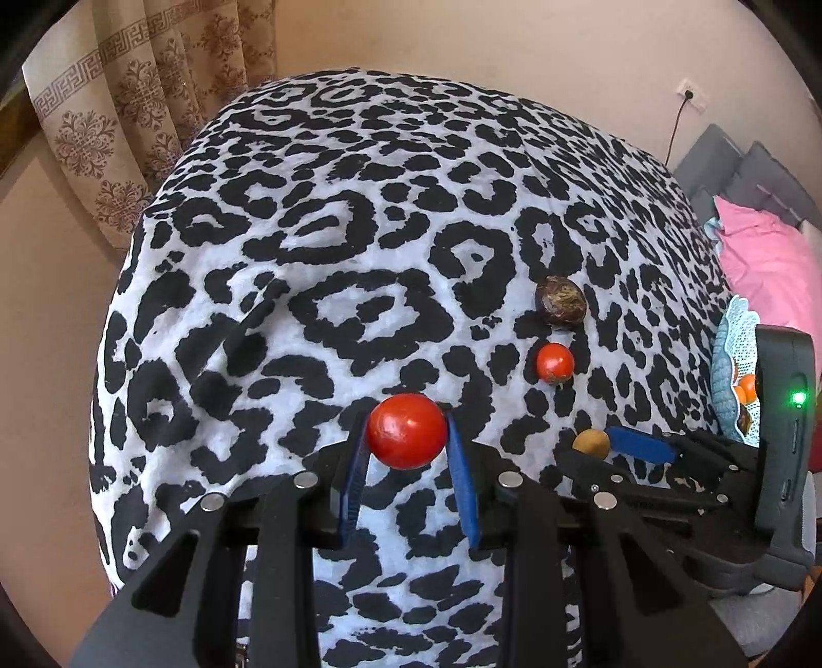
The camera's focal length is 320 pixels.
1. Would a rightward swipe starting at the red tomato seen at <406, 427>, as seen by the camera, head toward the dark fruit seen at <560, 302>? Return JSON.
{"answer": "yes"}
2. If this photo were mirrored left to right, would the small brown fruit seen at <592, 441> end up on the left half? Return JSON.
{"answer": "yes"}
3. Assuming the lens faces south, is the small brown fruit seen at <592, 441> west or east of the red tomato seen at <406, 427>? Return JSON.
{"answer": "west"}
4. Tearing strips off a print of this image starting at its top, which of the small brown fruit seen at <592, 441> or the dark fruit seen at <560, 302> is torn away first? Return JSON.
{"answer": "the dark fruit"}
5. If you convert top-origin pixel y to y-up coordinates using y' = height - y, which has the larger y', the red tomato seen at <406, 427> or the dark fruit seen at <560, 302>? Return JSON.
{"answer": "the dark fruit"}
6. Were the photo reflected across its horizontal midline, where would the dark fruit seen at <560, 302> end up, left or right? Return JSON.
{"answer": "right"}
